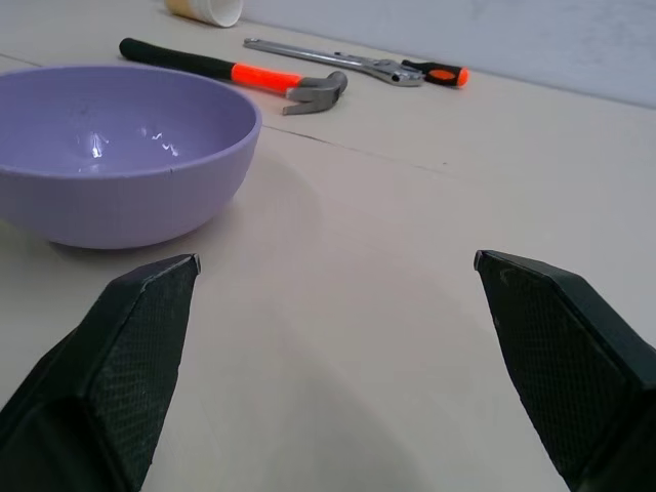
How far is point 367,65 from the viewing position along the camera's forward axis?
505mm

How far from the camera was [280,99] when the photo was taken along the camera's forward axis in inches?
15.39

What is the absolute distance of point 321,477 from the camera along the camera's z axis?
0.119 meters

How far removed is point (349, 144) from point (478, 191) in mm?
110

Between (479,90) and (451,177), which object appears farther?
(479,90)

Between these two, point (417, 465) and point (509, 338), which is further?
point (417, 465)

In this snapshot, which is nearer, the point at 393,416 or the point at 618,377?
the point at 618,377

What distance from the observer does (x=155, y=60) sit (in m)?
0.401

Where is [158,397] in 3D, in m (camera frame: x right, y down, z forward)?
(-0.030, 0.028, 0.074)

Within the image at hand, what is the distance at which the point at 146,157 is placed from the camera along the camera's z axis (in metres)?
0.244

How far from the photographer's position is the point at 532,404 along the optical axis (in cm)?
7.7

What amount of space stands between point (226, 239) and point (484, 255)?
5.80 inches

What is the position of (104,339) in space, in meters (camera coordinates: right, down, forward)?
(-0.033, 0.014, 0.061)

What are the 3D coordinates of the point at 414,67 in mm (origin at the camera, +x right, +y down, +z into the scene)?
(122, -235, 531)

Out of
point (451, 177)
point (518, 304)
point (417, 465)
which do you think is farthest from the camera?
point (451, 177)

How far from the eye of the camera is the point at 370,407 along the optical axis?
139 millimetres

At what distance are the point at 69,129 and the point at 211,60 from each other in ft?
0.649

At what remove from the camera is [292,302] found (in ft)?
0.590

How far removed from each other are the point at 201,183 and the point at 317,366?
0.277 ft

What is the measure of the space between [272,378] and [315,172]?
0.171 m

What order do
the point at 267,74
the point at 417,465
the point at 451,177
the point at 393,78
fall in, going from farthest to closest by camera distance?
the point at 393,78 > the point at 267,74 > the point at 451,177 > the point at 417,465

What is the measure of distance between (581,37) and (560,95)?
0.110 metres

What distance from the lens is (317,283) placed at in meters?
0.192
